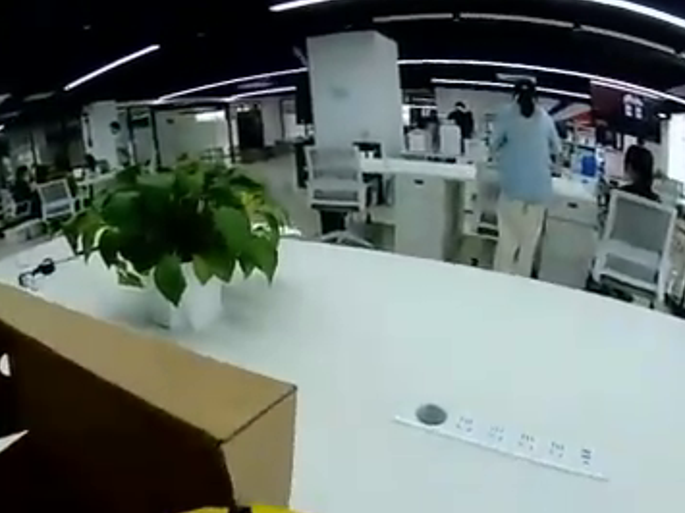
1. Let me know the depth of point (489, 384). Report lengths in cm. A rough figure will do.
53 cm
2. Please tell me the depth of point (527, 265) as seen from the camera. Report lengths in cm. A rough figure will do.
261 cm
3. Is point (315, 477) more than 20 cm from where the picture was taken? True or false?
True
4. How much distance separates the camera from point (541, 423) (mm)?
447 mm
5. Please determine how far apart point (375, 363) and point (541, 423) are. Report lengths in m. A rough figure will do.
0.26 m
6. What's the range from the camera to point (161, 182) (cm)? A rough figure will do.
54 cm
